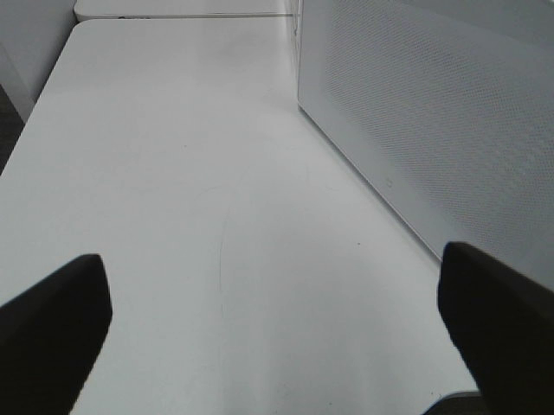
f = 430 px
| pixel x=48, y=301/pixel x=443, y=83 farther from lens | pixel x=443, y=83 |
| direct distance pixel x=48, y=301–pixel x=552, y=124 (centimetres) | 27.1 |
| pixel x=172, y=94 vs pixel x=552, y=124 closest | pixel x=552, y=124 |
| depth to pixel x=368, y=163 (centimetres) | 45.2 |
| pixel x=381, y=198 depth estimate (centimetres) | 46.0 |
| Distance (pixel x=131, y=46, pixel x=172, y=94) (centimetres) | 14.3 |
